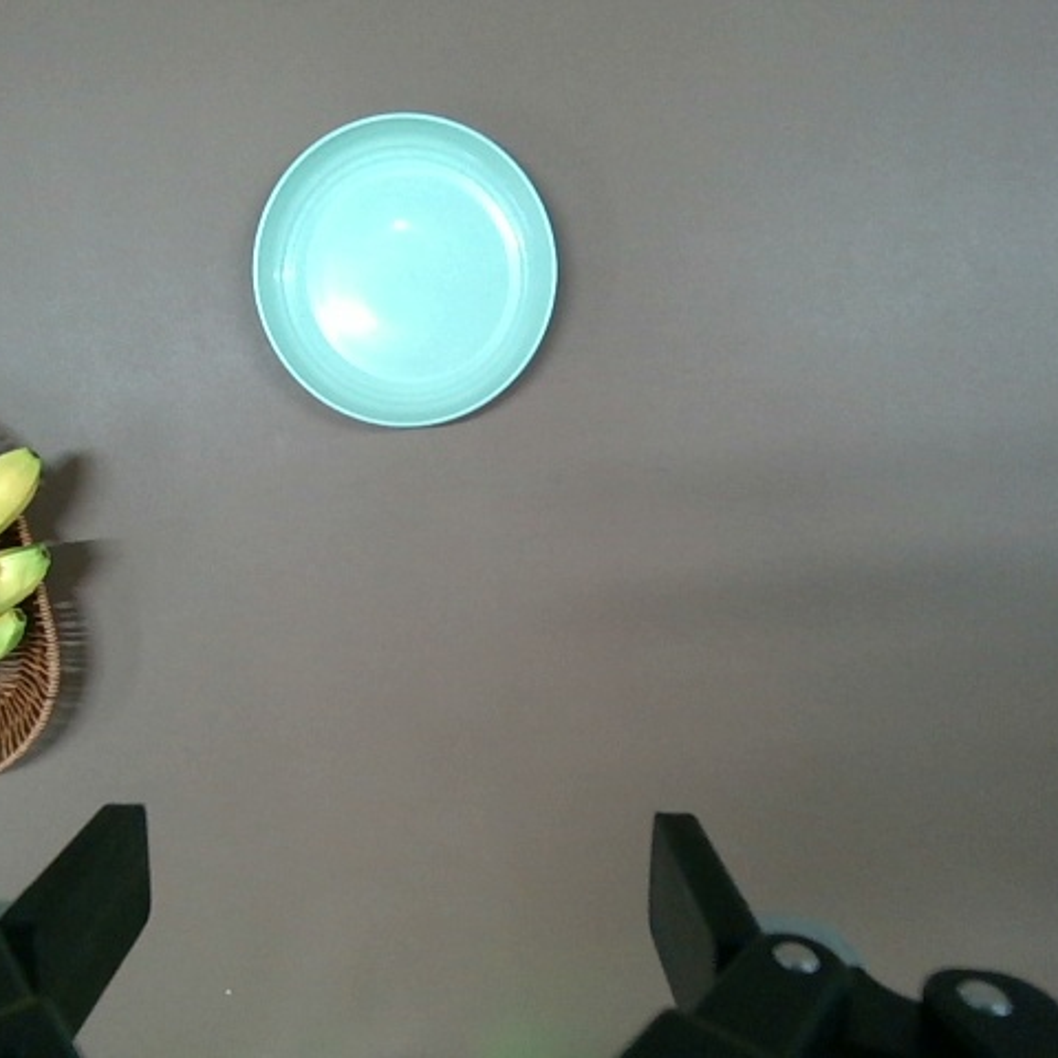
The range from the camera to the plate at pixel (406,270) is 57.3 cm.
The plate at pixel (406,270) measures 19.8 cm across.
